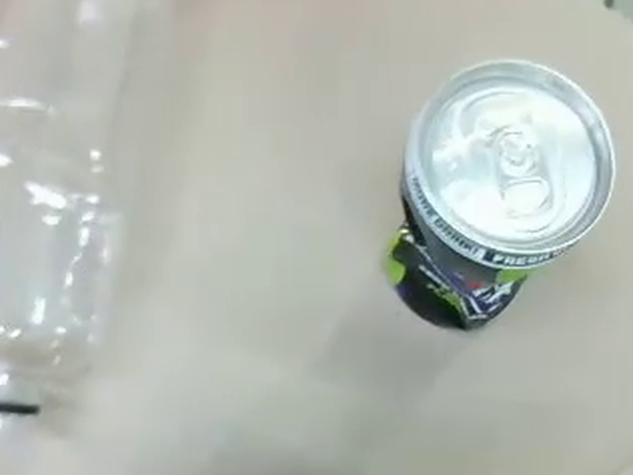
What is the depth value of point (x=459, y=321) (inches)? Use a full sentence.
From where the picture was taken, point (x=459, y=321) is about 11.7 inches away.
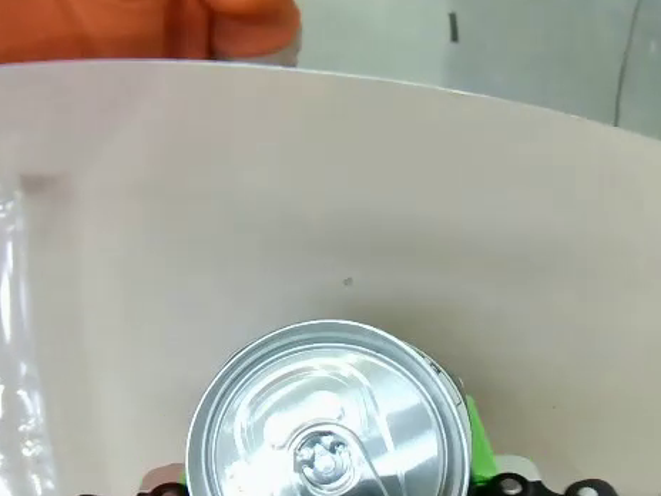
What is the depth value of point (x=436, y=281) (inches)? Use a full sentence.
From where the picture was taken, point (x=436, y=281) is about 8.9 inches away.
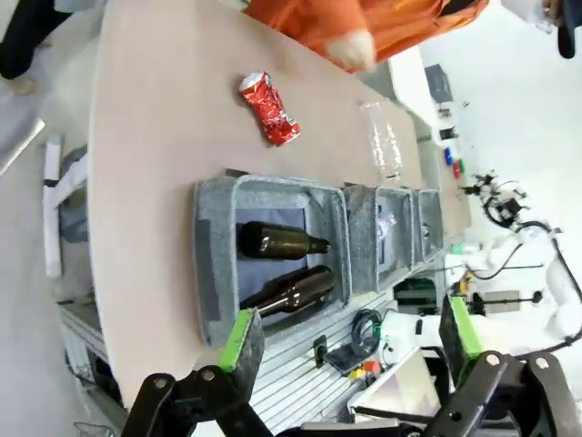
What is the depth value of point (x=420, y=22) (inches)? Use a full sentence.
From where the picture was taken, point (x=420, y=22) is about 24.6 inches away.
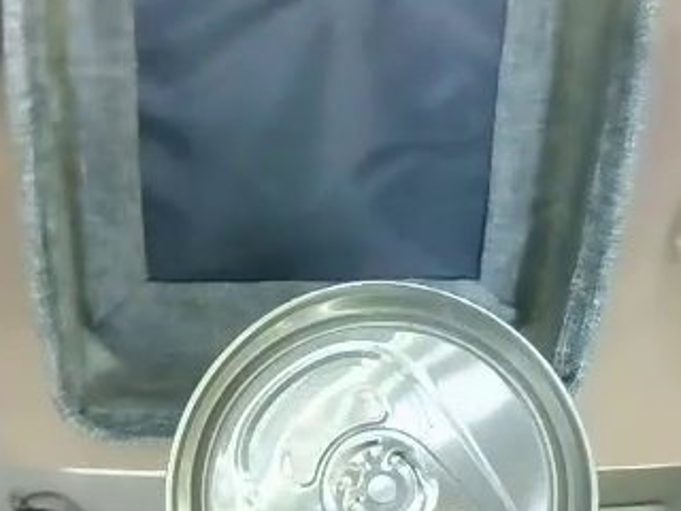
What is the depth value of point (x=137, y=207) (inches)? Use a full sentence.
From where the picture was taken, point (x=137, y=207) is about 13.7 inches away.
